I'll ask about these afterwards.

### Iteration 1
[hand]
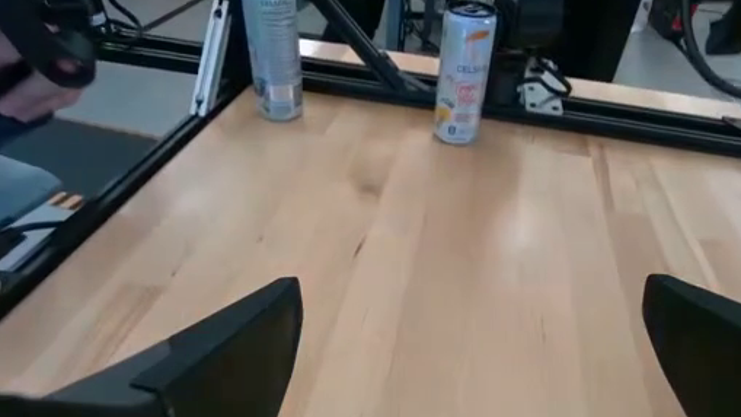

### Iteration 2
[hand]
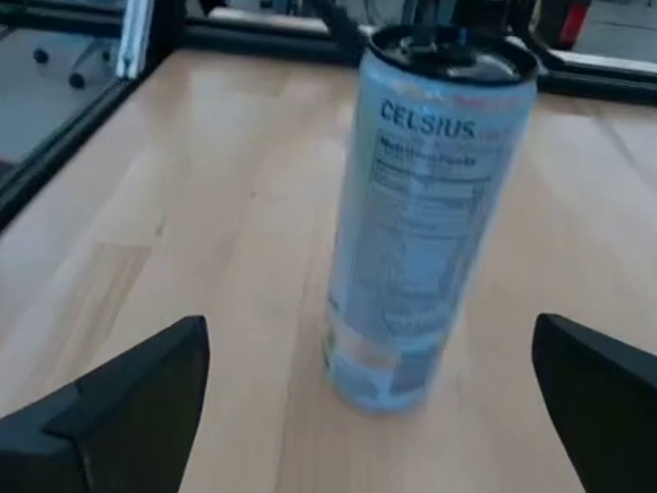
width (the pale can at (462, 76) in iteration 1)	2.2 inches
